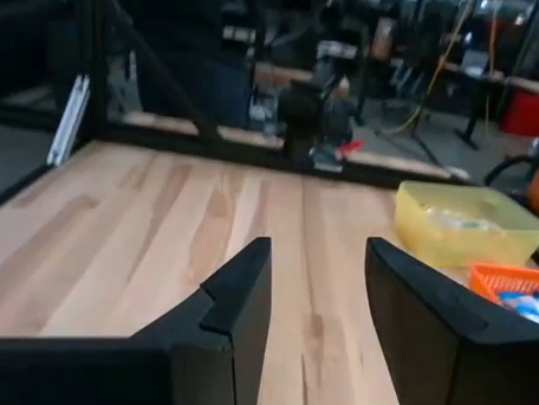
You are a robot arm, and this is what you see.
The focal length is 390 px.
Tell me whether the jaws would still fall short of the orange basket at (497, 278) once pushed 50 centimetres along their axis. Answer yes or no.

No.

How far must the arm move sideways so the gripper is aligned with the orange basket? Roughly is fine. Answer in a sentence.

Seen from the wrist camera, the orange basket is offset from the fingertips by 22 centimetres to the right.

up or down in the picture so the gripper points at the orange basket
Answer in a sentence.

Seen from the hand camera, aiming at the orange basket calls for a shift down.

